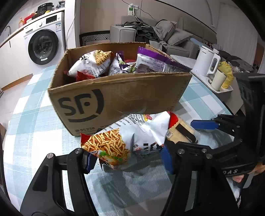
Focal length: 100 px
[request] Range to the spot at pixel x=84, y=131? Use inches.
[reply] 6.5in.
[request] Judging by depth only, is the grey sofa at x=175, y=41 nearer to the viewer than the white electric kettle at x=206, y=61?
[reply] No.
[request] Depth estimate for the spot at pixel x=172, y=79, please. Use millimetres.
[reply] 136mm.
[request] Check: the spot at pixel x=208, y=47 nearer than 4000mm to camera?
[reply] Yes.
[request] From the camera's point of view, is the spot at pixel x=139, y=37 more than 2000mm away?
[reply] No.
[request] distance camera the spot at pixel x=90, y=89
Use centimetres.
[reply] 10.9cm.
